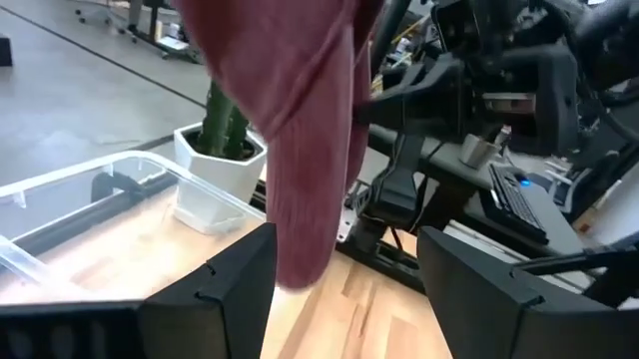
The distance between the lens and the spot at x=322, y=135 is 116 millimeters.
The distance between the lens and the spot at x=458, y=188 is 869 millimeters.
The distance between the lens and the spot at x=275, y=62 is 114 millimeters.
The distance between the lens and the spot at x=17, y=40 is 2987 millimeters.
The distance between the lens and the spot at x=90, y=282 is 388 millimeters.
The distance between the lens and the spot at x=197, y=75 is 3890 millimeters.
